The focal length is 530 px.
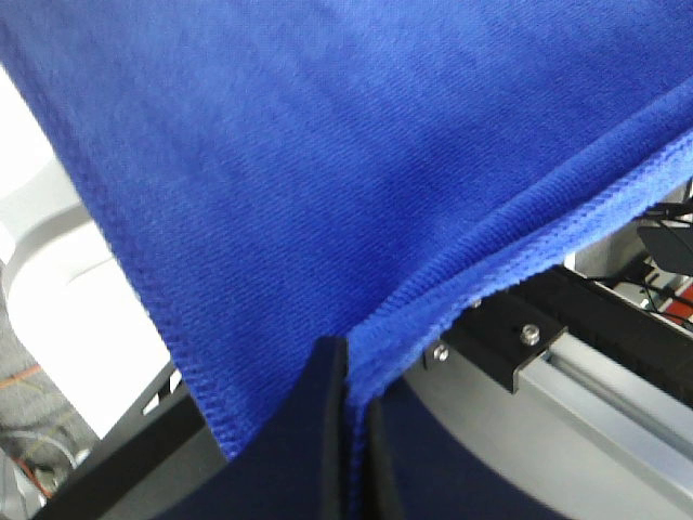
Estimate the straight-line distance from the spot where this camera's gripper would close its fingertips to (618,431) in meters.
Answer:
0.196

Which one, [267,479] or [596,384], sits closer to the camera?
[267,479]

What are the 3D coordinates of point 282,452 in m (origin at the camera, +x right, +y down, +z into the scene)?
(-0.009, 0.030, 0.074)

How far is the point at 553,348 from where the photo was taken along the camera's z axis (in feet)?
0.966

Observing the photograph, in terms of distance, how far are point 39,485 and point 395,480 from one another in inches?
67.95

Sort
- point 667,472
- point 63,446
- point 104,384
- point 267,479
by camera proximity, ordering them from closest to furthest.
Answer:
point 267,479 → point 667,472 → point 104,384 → point 63,446

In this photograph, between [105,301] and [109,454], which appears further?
[105,301]

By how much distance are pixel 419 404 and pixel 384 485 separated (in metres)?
0.022

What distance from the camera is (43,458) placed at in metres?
1.437

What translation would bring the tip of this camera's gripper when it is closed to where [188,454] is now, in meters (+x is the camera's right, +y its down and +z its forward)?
(-0.087, 0.090, 0.180)

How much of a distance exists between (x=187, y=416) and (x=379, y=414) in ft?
0.860

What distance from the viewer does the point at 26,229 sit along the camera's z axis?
1.252ft

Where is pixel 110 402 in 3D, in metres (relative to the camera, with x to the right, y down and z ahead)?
(-0.213, 0.152, 0.493)

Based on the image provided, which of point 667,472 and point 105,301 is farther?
point 105,301

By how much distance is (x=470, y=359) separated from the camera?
0.311 m

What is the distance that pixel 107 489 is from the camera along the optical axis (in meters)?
0.282

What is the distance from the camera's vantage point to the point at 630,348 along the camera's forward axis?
1.204 ft

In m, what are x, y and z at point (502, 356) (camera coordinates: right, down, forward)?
(0.087, 0.066, 0.294)

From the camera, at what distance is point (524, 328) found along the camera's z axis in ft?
0.971

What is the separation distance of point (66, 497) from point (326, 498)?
11.09 inches

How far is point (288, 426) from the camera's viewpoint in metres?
0.081

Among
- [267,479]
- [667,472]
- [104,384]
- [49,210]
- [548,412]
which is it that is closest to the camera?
[267,479]

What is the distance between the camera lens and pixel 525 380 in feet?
0.939

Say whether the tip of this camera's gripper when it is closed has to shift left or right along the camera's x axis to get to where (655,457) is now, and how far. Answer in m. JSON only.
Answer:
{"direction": "right", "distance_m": 0.142}

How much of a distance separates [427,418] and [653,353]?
0.334 metres

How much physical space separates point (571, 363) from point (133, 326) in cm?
34.3

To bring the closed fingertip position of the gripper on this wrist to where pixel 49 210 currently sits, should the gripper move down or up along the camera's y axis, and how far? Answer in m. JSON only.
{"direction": "up", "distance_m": 0.050}
